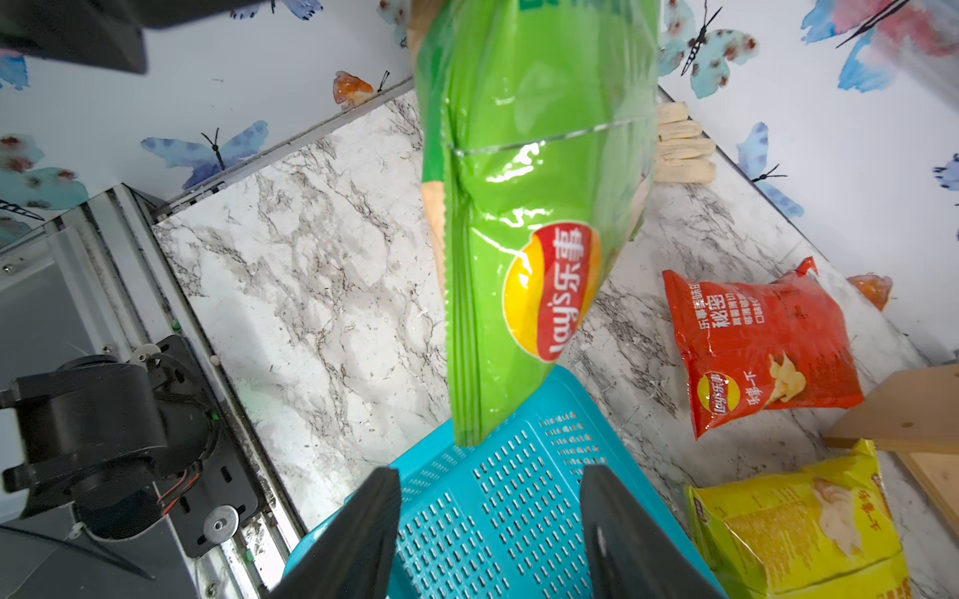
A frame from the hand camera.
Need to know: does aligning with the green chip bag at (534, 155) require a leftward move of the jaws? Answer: no
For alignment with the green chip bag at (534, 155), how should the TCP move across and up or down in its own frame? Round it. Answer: right by 1 cm; up by 8 cm
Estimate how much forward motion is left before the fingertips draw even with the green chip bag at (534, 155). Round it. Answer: 2 cm
